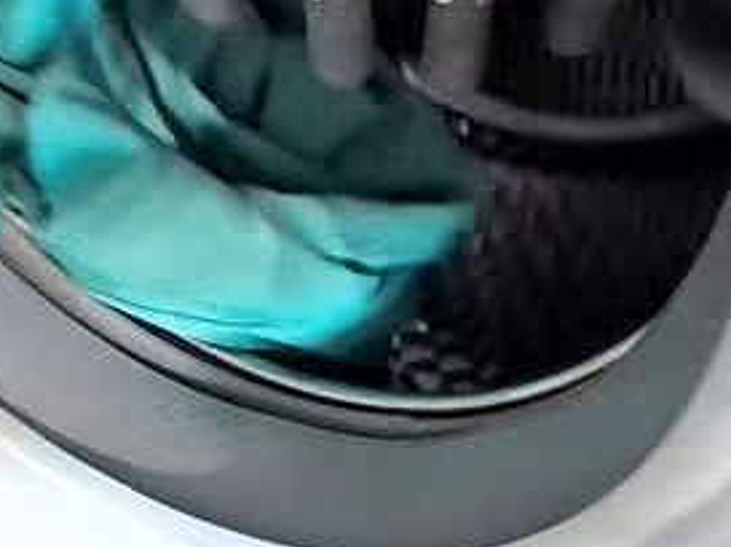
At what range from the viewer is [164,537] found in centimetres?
27.7

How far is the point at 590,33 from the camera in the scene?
0.187 metres

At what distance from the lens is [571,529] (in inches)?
7.15

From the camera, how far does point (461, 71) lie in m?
0.196

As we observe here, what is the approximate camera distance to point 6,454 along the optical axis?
0.287 m

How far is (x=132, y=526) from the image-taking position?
0.281 m

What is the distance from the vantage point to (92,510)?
0.936 ft

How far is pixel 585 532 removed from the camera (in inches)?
7.07
